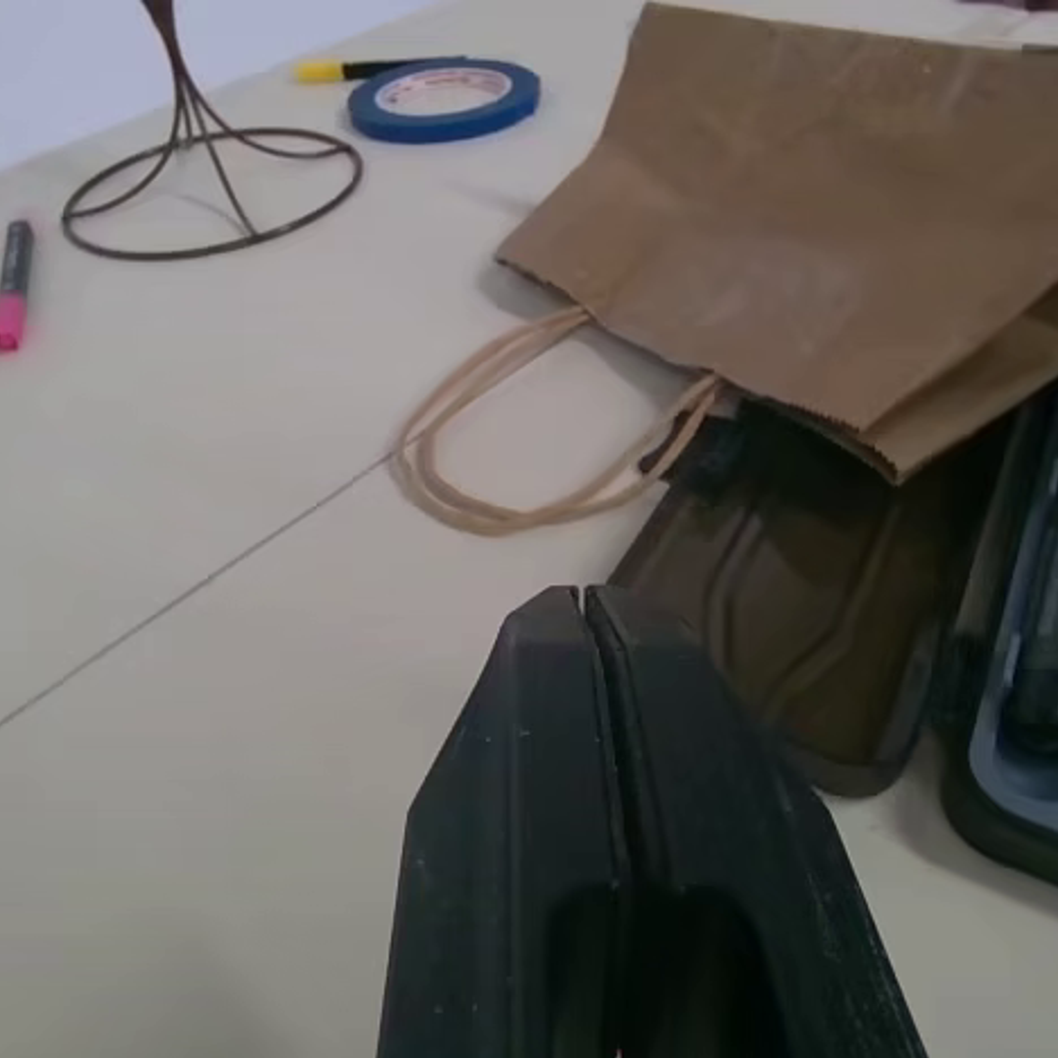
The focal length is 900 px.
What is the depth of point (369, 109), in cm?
52.2
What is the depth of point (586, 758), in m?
0.065
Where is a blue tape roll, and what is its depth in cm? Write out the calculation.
Location: (514, 89)
Edges: (349, 109), (538, 92)
Apparent size = √((538 - 349)² + (109 - 92)²) = 190 px
Real size ≈ 11.1 cm
Distance from the camera = focal length × real size / apparent size = 900 × 11.1 / 190 = 52.6 cm
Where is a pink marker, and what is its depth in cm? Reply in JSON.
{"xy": [16, 261], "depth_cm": 41.2}
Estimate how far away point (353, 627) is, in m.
0.246
